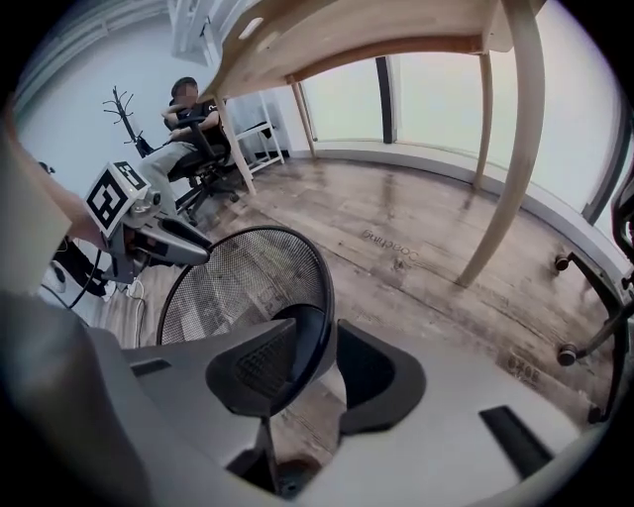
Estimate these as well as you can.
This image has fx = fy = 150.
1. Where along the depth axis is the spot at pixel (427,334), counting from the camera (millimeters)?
279
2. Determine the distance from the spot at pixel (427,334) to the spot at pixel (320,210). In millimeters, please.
607
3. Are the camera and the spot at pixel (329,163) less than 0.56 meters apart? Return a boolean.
False
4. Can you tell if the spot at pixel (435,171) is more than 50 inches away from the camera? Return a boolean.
False
